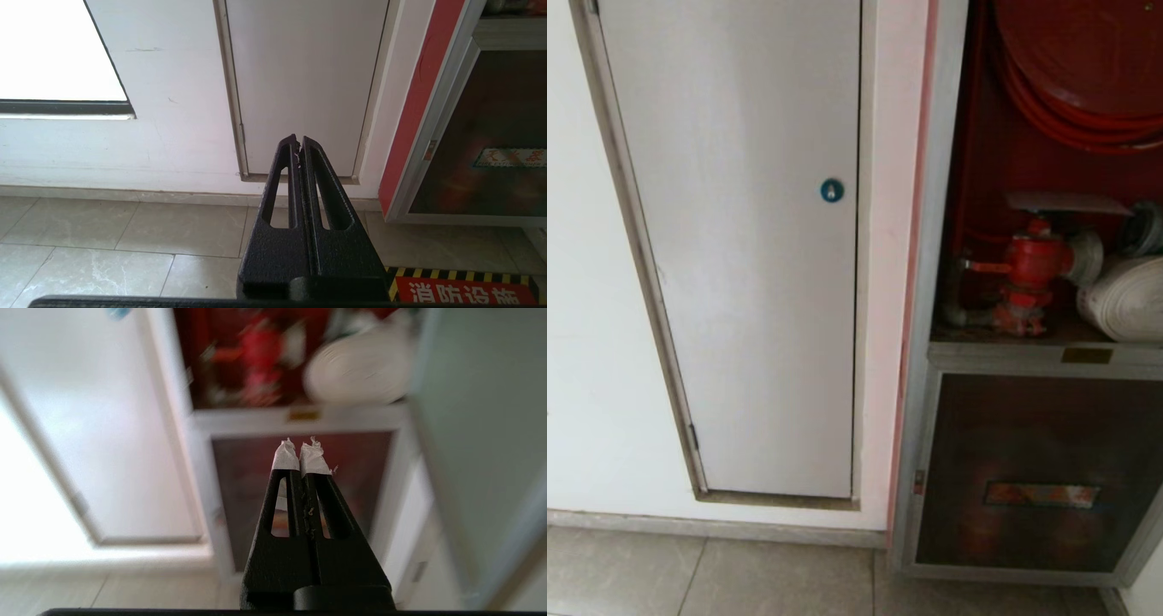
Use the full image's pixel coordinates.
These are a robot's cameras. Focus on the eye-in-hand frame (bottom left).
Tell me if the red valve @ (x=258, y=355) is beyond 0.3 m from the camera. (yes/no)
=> yes
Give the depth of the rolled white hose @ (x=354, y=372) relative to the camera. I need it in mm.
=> 730
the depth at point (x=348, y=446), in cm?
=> 82.6
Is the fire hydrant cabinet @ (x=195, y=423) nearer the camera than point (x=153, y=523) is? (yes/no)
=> yes
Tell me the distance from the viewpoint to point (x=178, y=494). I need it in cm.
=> 121.2
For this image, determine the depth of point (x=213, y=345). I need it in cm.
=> 73.9
